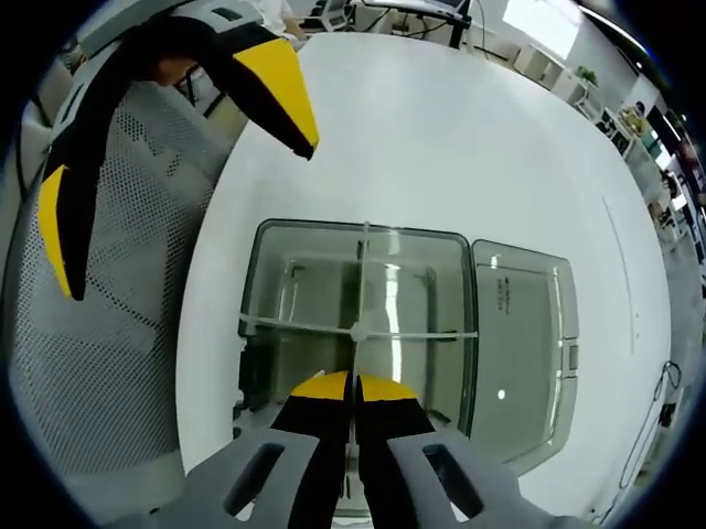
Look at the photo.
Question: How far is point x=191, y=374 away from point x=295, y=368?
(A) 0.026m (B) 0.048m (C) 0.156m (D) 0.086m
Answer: (D)

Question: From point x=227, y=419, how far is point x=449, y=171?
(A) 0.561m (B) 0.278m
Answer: (B)

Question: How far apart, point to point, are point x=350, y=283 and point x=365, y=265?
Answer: 0.017m

